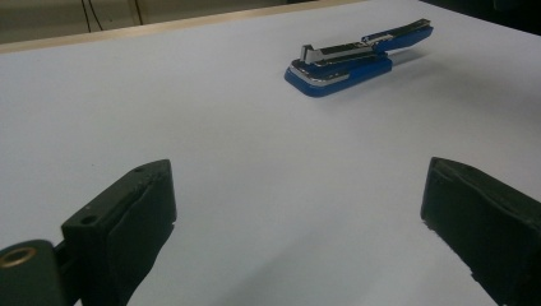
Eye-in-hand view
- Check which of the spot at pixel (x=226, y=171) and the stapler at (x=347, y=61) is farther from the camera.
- the stapler at (x=347, y=61)
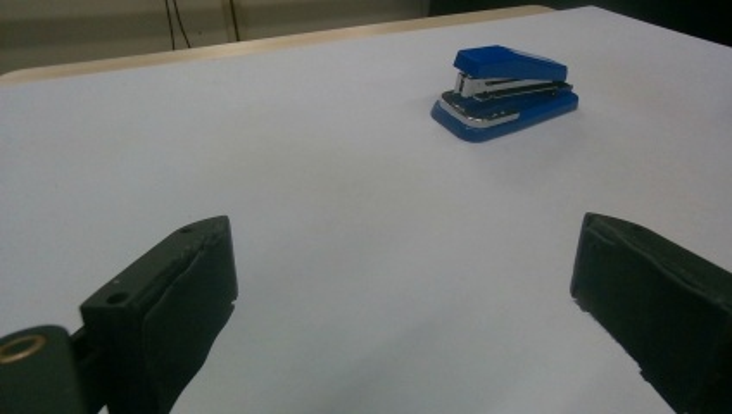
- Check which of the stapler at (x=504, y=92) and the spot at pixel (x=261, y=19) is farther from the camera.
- the spot at pixel (x=261, y=19)
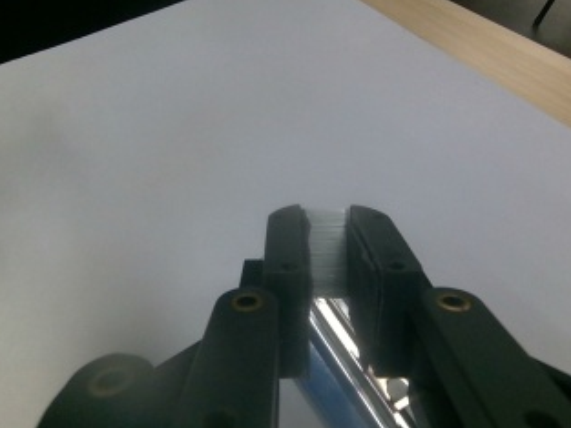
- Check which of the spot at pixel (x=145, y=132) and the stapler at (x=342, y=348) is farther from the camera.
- the spot at pixel (x=145, y=132)
